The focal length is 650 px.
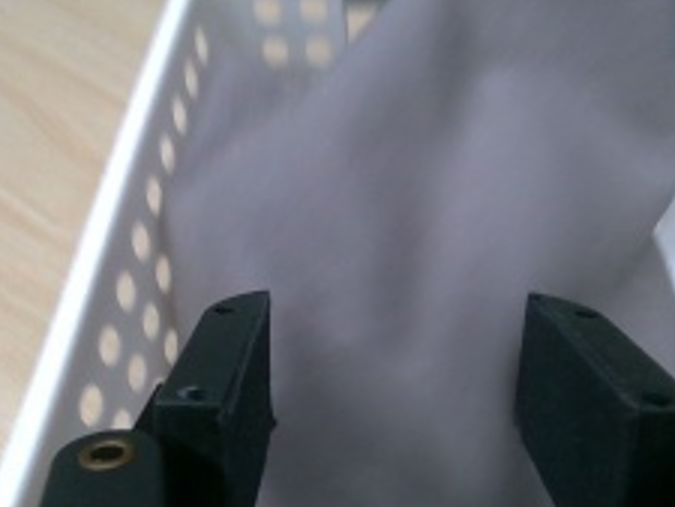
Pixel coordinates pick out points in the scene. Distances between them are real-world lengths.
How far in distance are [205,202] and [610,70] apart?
0.115m

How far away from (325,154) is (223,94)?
50 millimetres

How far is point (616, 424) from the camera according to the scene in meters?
0.071

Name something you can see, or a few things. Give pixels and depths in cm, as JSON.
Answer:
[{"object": "grey cloth", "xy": [448, 205], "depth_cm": 17.0}]

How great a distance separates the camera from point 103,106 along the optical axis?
0.902 feet

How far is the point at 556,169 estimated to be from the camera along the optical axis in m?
0.171

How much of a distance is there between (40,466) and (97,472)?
0.222 ft

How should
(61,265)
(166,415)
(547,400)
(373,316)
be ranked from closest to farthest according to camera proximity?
(166,415)
(547,400)
(373,316)
(61,265)

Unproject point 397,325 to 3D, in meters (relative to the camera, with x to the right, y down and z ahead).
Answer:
(0.015, 0.018, 0.161)

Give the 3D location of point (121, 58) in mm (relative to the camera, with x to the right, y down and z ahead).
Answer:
(-95, -85, 290)

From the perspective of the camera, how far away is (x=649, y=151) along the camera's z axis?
0.180 metres

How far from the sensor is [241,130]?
19.4 centimetres

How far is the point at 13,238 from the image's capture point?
242 mm

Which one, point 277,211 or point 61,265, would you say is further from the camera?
point 61,265

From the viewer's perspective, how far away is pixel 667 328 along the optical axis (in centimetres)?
18.7

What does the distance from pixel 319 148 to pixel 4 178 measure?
0.153 m

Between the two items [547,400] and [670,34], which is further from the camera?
[670,34]

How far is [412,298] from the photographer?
0.163m
